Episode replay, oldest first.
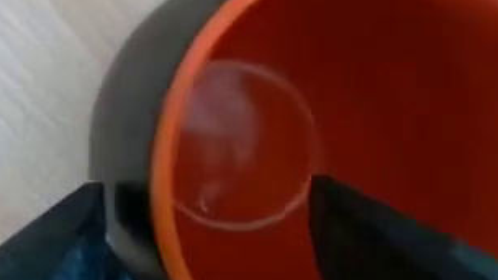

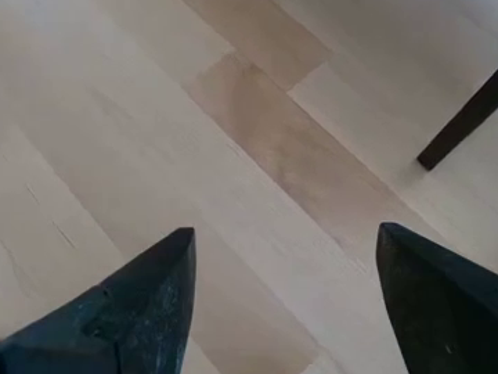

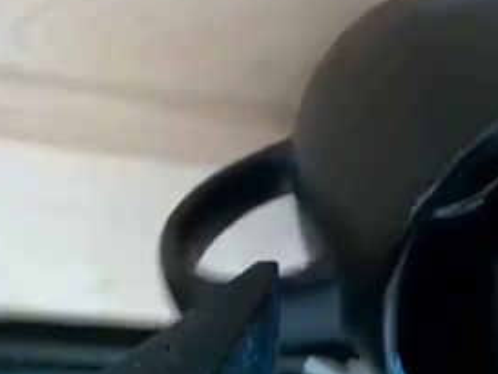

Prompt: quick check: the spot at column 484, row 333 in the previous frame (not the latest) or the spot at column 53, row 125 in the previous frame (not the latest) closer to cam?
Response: Going with the spot at column 484, row 333 in the previous frame (not the latest).

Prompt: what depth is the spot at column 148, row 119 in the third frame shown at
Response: Looks like 20 cm.

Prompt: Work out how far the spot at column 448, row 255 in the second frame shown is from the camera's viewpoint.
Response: I'd estimate 9 cm.

